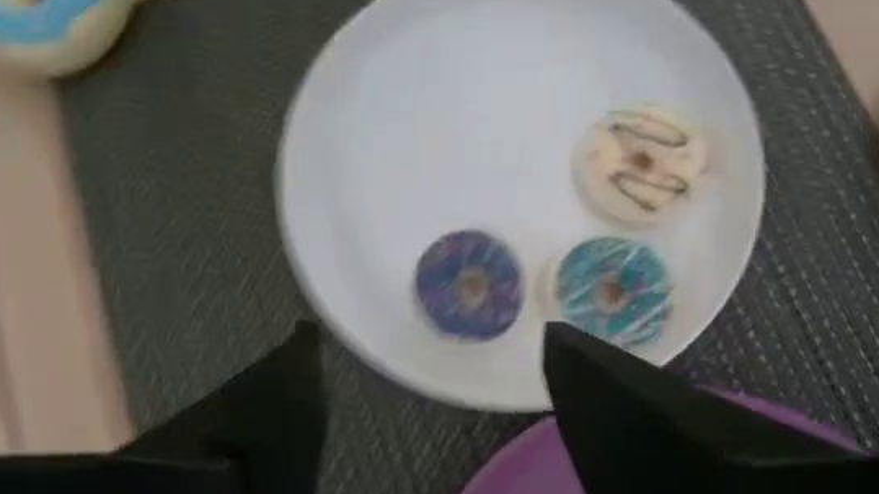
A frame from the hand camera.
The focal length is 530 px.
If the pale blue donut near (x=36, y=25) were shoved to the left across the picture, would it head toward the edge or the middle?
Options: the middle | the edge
the edge
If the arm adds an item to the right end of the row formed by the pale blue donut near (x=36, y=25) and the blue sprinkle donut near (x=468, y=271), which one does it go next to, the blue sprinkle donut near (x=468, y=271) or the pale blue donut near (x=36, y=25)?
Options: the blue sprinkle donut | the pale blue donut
the blue sprinkle donut
